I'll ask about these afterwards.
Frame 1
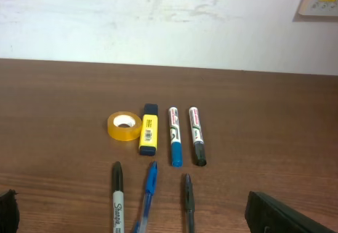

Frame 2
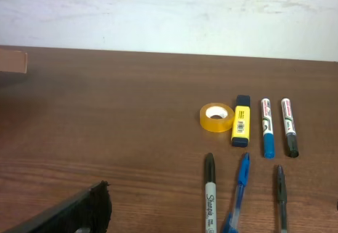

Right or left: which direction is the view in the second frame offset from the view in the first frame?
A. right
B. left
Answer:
B
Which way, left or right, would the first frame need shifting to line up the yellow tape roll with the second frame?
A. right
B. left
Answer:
A
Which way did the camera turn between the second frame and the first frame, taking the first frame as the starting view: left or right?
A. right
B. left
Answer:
B
